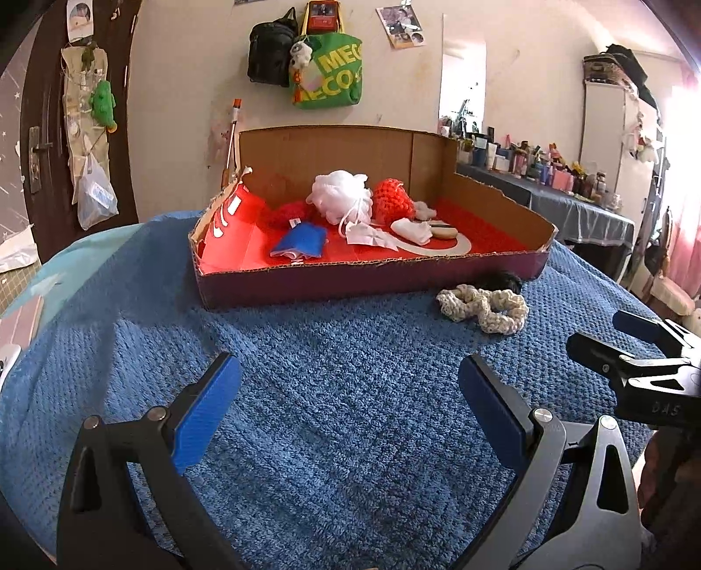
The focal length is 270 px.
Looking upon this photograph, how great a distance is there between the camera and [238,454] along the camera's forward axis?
10.5 centimetres

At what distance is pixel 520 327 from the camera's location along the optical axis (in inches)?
7.39

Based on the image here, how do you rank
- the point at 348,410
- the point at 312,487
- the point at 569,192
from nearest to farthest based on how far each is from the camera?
the point at 312,487 → the point at 348,410 → the point at 569,192

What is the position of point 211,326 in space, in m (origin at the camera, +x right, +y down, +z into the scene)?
(-0.100, 0.035, 0.179)

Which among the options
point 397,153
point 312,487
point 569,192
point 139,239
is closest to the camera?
point 312,487

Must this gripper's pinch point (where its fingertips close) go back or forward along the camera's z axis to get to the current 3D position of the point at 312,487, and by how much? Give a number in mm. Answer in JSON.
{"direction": "back", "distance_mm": 36}

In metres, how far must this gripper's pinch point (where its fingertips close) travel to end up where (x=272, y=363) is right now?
0.059

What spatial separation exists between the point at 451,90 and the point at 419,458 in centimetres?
158.3

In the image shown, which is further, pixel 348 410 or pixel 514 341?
pixel 514 341

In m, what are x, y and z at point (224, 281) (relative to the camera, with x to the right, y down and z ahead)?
(-0.089, 0.001, 0.181)

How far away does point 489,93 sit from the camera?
1122mm

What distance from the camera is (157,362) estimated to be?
0.473ft

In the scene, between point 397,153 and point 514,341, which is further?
point 397,153

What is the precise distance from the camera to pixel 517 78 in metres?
1.062

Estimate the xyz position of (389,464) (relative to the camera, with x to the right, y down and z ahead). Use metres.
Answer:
(0.020, 0.089, 0.107)

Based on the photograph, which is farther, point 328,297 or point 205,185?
point 205,185

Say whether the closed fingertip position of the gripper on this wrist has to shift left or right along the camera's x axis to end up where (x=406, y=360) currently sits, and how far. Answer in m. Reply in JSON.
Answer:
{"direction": "right", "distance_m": 0.039}

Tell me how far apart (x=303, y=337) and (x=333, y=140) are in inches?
12.52

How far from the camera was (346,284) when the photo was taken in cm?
20.6

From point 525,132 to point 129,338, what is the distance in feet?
6.432

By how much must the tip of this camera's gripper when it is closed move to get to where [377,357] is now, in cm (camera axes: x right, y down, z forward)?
(1.9, 1.6, 4.1)

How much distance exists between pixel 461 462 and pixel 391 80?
1.461m

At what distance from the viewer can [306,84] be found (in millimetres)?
926

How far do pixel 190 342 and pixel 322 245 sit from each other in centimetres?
17.5

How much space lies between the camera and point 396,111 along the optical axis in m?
1.162

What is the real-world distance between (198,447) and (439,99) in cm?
156.8

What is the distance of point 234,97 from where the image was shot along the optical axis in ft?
3.296
